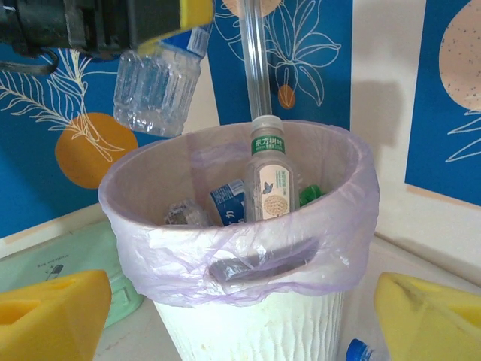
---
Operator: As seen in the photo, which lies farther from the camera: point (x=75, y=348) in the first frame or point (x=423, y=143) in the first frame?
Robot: point (x=423, y=143) in the first frame
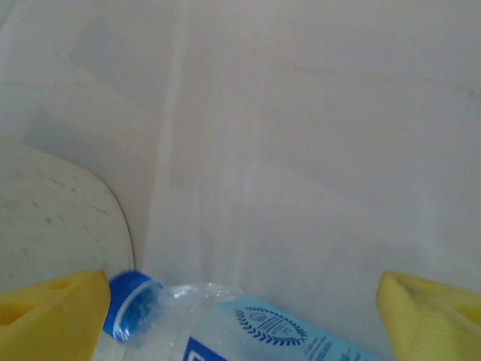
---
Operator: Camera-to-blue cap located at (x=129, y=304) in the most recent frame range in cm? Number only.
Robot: 14.0
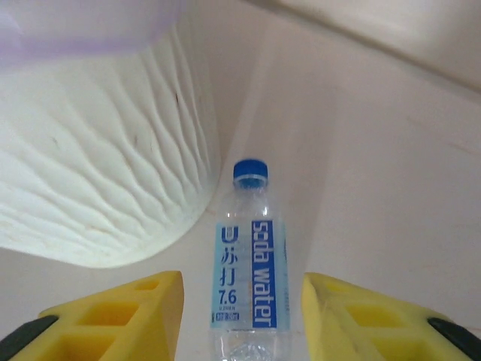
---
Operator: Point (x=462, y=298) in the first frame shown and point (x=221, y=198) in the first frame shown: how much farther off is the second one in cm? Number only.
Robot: 30.3
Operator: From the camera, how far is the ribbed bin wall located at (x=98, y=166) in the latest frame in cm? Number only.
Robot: 15.6
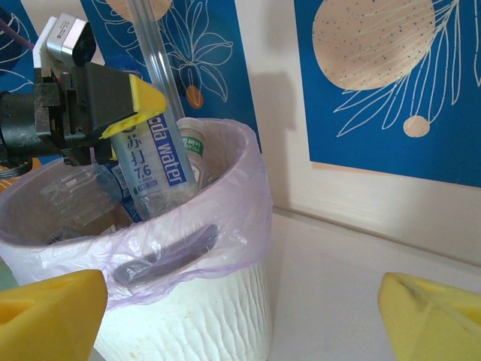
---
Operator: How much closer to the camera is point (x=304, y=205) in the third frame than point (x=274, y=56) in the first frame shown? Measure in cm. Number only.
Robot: 42.4
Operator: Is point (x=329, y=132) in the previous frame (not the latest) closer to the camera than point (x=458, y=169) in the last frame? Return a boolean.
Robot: true
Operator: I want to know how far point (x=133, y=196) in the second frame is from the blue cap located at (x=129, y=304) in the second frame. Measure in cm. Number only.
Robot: 9.0
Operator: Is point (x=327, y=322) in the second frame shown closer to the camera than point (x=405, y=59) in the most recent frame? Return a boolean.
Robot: true
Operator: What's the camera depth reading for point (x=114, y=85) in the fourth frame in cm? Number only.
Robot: 22.6
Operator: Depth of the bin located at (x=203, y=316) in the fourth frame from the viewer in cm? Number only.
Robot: 28.5
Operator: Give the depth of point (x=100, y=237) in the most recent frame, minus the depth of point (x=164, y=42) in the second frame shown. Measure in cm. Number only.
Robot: -4.3
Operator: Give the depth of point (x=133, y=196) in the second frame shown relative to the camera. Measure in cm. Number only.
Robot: 21.3
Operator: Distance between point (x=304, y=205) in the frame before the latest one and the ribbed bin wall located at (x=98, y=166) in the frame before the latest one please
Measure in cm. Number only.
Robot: 19.5
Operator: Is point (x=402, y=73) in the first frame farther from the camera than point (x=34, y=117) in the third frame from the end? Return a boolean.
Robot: true
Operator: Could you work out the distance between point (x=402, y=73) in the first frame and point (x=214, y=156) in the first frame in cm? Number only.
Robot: 33.8
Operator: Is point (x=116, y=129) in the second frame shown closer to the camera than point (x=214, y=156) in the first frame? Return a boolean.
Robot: true
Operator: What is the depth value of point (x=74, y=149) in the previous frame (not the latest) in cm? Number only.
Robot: 13.7
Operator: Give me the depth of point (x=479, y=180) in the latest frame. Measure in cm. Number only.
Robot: 42.2
